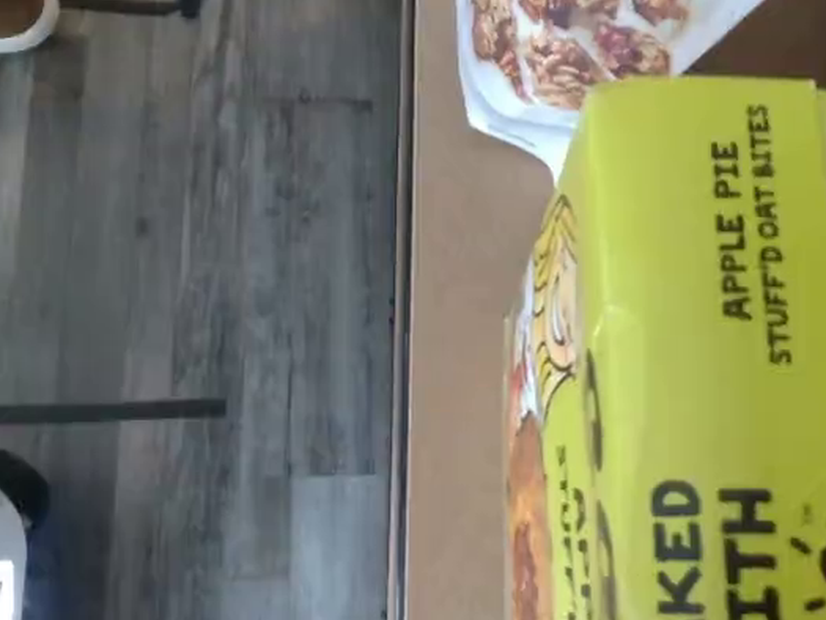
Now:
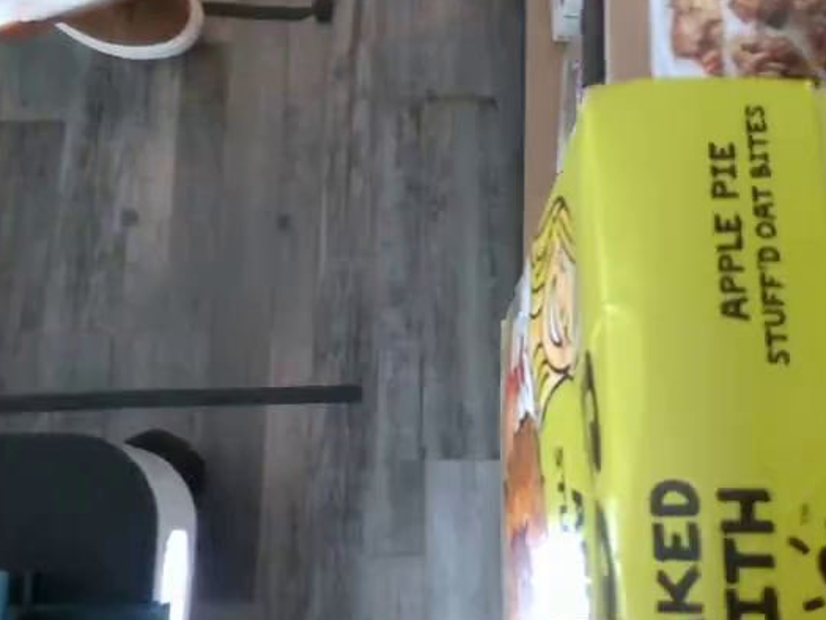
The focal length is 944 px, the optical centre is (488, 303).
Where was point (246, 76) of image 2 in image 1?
[104, 71]
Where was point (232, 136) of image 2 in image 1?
[87, 134]
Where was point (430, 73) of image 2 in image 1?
[302, 73]
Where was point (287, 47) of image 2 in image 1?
[149, 43]
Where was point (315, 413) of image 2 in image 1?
[173, 428]
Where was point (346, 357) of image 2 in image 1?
[209, 369]
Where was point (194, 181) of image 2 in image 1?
[44, 182]
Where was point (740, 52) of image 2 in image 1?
[533, 54]
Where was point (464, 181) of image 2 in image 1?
[337, 186]
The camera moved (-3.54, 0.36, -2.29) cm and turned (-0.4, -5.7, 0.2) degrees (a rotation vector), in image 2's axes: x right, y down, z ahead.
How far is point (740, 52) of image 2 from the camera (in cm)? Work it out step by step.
Match in image 1: (533, 54)
Lens distortion: small
With the camera's turn undone = (533, 54) rotated by (0.4, 5.7, -0.2) degrees = (627, 44)
Shift in x = 627 − 740 = -113 px
Pixels from centre = 627 − 488 = 139 px
Depth = (focal length × move right − pixels from centre × move ahead) / shift = (944 × (-3.54) − 139 × (-2.29)) / (-113) = (-3341.76 − (-318.31)) / (-113) = -3023.45 / (-113) = 26.8 cm
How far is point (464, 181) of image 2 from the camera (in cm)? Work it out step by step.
Match in image 1: (337, 186)
Lens distortion: small
With the camera's turn undone = (337, 186) rotated by (0.4, 5.7, -0.2) degrees = (432, 181)
Shift in x = 432 − 464 = -32 px
Pixels from centre = 432 − 488 = -56 px
Depth = (focal length × move right − pixels from centre × move ahead) / shift = (944 × (-3.54) − (-56) × (-2.29)) / (-32) = (-3341.76 − 128.24) / (-32) = -3470 / (-32) = 108.4 cm
